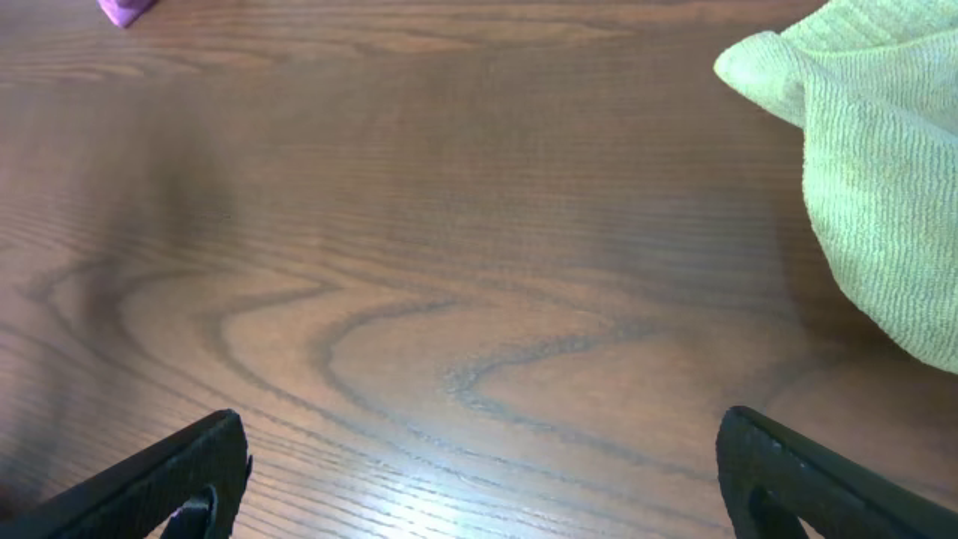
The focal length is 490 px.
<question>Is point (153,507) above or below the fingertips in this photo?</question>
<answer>below</answer>
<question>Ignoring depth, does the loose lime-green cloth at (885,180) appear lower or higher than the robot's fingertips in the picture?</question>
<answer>higher</answer>
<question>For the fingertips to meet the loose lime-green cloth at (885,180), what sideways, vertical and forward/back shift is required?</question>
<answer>153 millimeters to the right; 26 millimeters up; 107 millimeters forward</answer>
